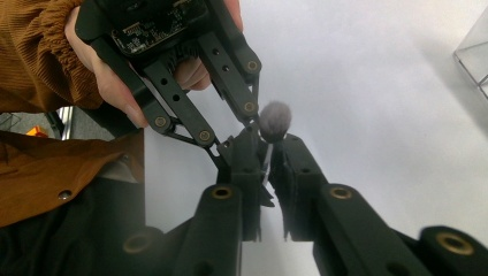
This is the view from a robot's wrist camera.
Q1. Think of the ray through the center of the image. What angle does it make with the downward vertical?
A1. 28°

